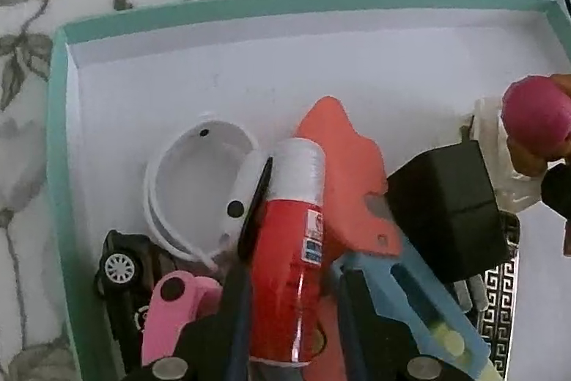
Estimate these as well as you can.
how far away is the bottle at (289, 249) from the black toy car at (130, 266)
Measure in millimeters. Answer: My estimate is 52 mm.
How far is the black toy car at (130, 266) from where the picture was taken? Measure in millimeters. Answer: I'd estimate 137 mm.
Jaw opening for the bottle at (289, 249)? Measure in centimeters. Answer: Roughly 2.2 cm.
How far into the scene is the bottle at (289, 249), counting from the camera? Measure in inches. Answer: Around 5.6 in.
